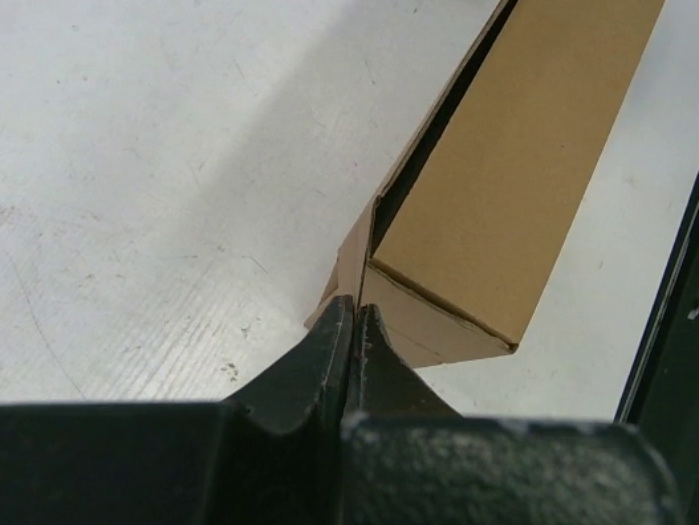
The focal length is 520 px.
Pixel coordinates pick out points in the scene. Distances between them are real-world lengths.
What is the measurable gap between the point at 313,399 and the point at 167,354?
277 mm

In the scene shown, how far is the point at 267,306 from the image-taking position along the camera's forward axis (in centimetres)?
35.2

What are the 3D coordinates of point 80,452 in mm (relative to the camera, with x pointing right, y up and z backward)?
(-16, -12, -32)

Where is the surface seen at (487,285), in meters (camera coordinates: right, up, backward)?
(0.046, -0.008, -0.171)

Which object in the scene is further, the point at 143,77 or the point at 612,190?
the point at 612,190

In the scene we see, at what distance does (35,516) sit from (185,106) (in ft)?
1.222

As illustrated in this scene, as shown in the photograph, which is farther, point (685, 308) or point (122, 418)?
point (685, 308)

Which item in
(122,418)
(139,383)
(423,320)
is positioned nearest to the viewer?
(122,418)

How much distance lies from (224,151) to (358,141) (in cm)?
9.8

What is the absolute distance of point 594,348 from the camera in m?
0.398

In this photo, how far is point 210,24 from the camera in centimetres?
38.5

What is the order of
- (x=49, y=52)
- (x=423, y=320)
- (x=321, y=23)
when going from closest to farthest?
(x=423, y=320) < (x=49, y=52) < (x=321, y=23)

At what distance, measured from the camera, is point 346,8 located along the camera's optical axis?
1.352 feet

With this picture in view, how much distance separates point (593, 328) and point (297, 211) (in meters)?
0.246

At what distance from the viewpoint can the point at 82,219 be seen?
33.9 centimetres

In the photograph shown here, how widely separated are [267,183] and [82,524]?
1.145ft

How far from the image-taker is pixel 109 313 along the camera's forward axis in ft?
1.085

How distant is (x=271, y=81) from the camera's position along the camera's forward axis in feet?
1.265

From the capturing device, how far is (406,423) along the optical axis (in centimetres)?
3.3

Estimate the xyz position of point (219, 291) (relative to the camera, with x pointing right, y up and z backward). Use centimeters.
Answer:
(-8.5, -1.9, -34.7)

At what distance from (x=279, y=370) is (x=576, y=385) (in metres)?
0.355

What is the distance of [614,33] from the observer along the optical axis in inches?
8.22

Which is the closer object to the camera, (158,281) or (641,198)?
(158,281)
